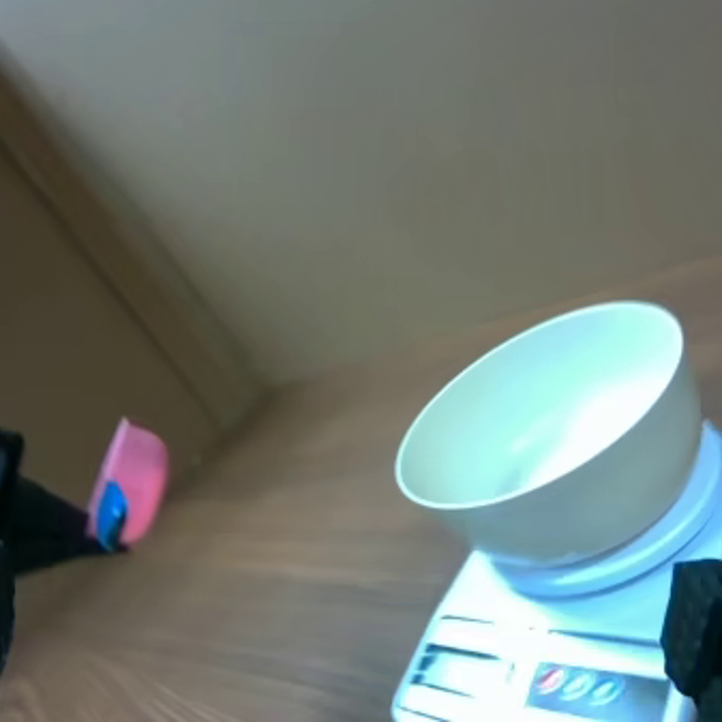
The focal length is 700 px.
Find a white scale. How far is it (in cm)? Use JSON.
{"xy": [540, 650], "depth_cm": 33.3}
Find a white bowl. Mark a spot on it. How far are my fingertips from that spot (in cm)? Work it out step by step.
Where the fingertips would meet: at (349, 590), depth ≈ 9.5 cm
White bowl: at (551, 442), depth ≈ 43.5 cm
Ahead = object depth - fingertip depth = 43.5 - 9.5 = 34.0 cm
Right of the fingertips ≈ 12.6 cm
Down from the fingertips ≈ 3.2 cm
Total distance = √(ahead² + right² + down²) = √(34.0² + 12.6² + 3.2²) = 36.4 cm
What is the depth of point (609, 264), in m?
0.682
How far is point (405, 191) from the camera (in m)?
0.775
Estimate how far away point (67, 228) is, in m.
1.046
